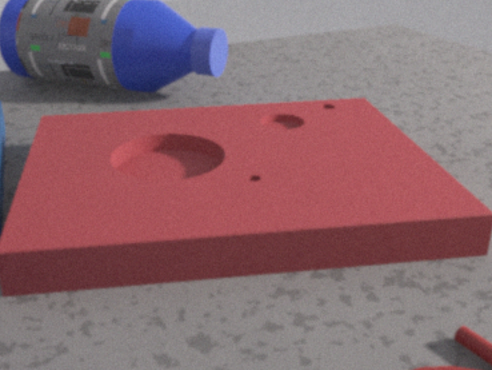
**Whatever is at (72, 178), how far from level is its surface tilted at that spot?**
0°.

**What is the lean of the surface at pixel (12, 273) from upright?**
0°.

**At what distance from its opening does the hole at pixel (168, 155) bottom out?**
0.3 inches.

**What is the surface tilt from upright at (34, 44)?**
4°.

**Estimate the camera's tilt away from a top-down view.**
63°.

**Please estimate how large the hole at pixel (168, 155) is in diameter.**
2.0 inches.

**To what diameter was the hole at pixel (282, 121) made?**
0.9 inches.

